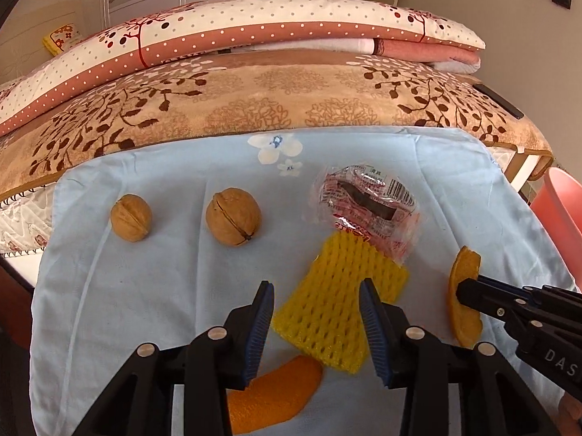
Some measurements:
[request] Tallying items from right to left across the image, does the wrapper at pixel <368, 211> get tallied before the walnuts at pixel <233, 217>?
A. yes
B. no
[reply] A
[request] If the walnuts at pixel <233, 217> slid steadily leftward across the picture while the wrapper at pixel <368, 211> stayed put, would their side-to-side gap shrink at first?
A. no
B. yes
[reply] A
